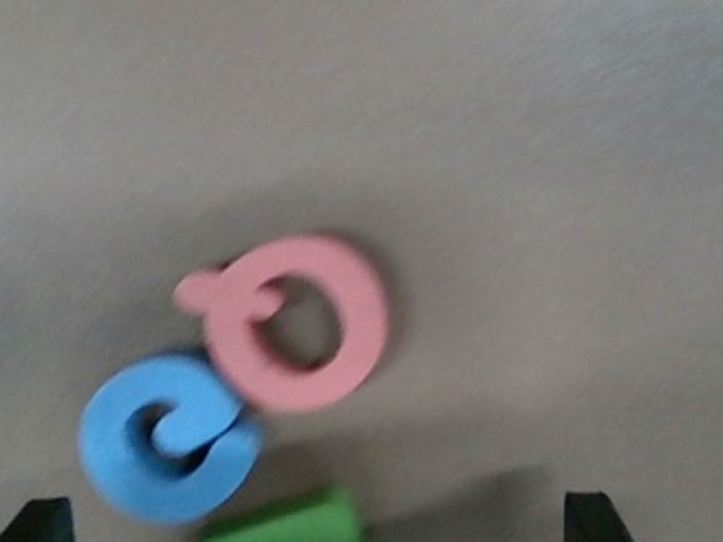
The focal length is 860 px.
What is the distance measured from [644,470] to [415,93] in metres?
0.085

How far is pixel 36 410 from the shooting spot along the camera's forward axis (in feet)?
0.567

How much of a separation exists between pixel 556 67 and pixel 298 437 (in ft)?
0.285

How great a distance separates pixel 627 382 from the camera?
0.543 ft

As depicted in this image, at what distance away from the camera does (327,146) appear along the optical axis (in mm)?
161

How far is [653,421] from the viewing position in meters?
0.166

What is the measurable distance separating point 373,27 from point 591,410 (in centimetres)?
8.5

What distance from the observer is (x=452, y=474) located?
0.559 feet

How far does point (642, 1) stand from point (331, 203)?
0.069 metres

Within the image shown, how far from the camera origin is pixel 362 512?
0.173 metres

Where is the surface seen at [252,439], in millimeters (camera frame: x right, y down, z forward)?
(-21, 32, 164)

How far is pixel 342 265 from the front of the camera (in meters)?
0.157

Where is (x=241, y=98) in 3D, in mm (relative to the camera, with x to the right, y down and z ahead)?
(-23, -33, 161)

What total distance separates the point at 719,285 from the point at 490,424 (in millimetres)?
51

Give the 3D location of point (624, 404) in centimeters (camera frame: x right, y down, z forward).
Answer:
(5.1, 2.6, 16.6)

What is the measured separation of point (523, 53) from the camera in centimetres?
15.7

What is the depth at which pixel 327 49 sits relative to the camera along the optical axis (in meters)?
0.159

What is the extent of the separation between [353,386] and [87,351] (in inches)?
2.11
